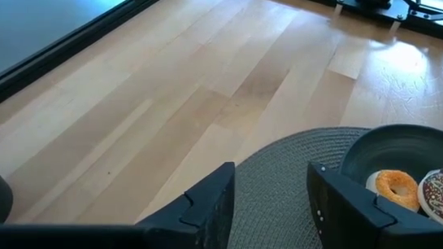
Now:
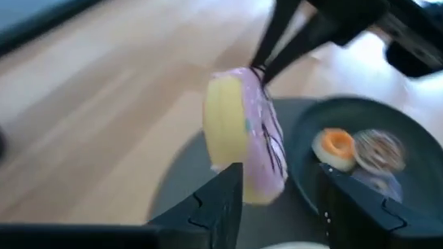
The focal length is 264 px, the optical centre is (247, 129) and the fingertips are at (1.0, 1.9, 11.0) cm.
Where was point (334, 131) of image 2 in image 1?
[391, 172]
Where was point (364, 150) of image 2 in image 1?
[432, 196]
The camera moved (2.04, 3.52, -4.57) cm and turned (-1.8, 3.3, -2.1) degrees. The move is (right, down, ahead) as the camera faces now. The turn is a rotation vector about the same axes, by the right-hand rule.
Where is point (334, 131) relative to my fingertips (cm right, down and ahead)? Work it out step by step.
In image 1: (391, 172)
Lens distortion: small
With the camera's turn undone = (391, 172) rotated by (1.8, -3.3, 2.1) degrees = (370, 167)
Parallax in x = 370 - 334 = 36 px
Pixels from centre = 370 - 247 = 123 px
Depth = (focal length * move right - pixels from centre * move ahead) / parallax = (264 * 2.04 - 123 * (-4.57)) / 36 = (538.56 - (-562.11)) / 36 = 1100.67 / 36 = 30.6 cm
Right of the camera = (x - centre x) * depth / focal length = (334 - 247) * 30.6 / 264 = 10.1 cm
Down from the camera = (y - centre y) * depth / focal length = (131 - 129) * 30.6 / 264 = 0.2 cm
From the fingertips = (right, down, depth) - fingertips = (10.1, 0.2, 30.6) - (1.0, 1.9, 11.0) = (9.1, -1.7, 19.6) cm
Would the fingertips close on that exact spot? no
